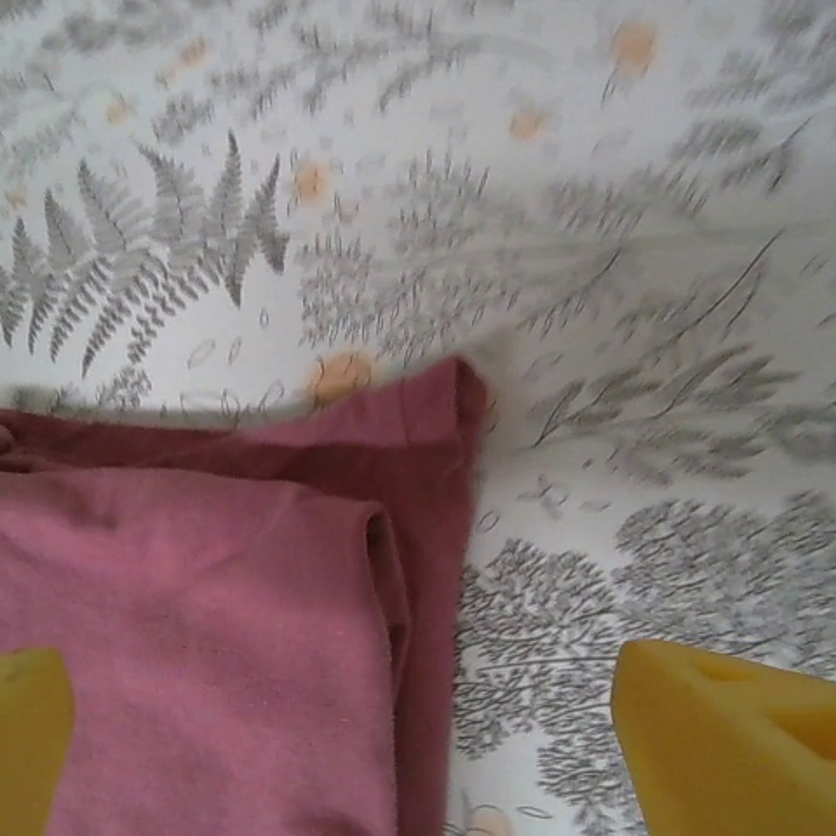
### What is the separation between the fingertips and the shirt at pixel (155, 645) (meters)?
0.092 m, roughly.

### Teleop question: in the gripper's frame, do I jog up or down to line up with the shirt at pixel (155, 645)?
Go down.

